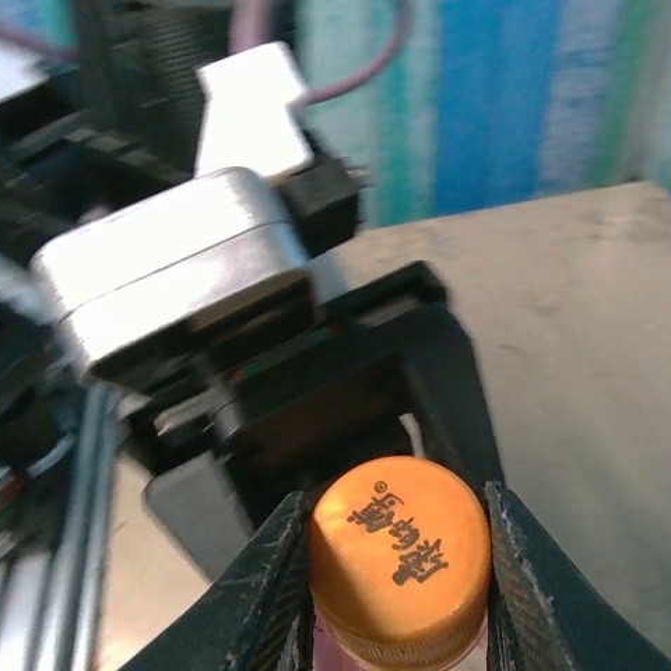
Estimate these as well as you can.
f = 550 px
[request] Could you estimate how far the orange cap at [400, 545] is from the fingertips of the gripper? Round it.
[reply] About 2 cm
